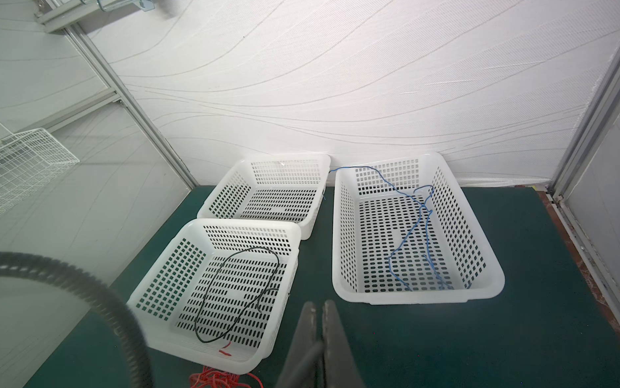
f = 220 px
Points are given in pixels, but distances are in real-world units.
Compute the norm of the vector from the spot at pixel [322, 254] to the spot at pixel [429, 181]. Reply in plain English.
Straight-line distance, the spot at pixel [322, 254] to the spot at pixel [429, 181]: 0.33 m.
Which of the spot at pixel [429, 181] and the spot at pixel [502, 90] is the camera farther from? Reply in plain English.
As for the spot at pixel [429, 181] and the spot at pixel [502, 90], the farther away is the spot at pixel [429, 181].
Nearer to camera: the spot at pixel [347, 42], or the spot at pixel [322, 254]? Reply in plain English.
For the spot at pixel [347, 42] versus the spot at pixel [322, 254], closer to the camera is the spot at pixel [347, 42].
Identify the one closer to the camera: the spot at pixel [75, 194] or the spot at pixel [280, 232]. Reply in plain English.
The nearer to the camera, of the spot at pixel [75, 194] and the spot at pixel [280, 232], is the spot at pixel [280, 232].
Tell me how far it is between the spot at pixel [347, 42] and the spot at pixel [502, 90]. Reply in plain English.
In the real scene, the spot at pixel [347, 42] and the spot at pixel [502, 90] are separated by 0.33 m, point to point.
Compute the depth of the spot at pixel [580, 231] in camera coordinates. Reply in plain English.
The spot at pixel [580, 231] sits 0.45 m from the camera.
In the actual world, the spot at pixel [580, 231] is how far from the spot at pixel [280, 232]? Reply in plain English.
From the spot at pixel [580, 231] to the spot at pixel [280, 232] it is 0.65 m.
